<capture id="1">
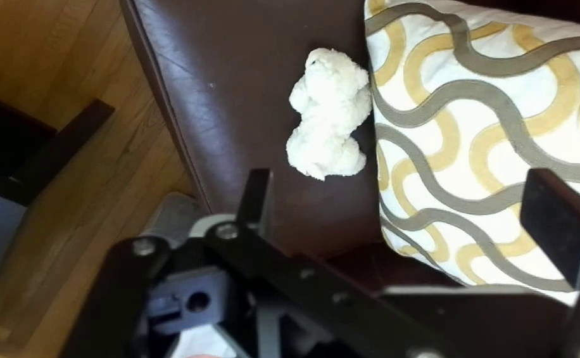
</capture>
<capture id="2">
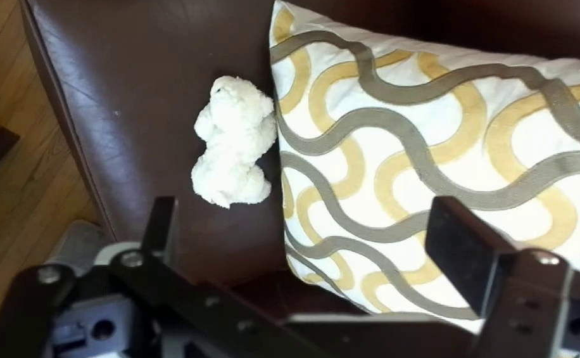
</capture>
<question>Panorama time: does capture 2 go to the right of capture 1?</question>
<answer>yes</answer>
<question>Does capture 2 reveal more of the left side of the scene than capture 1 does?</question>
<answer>no</answer>
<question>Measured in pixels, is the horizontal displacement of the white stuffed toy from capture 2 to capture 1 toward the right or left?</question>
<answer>right</answer>
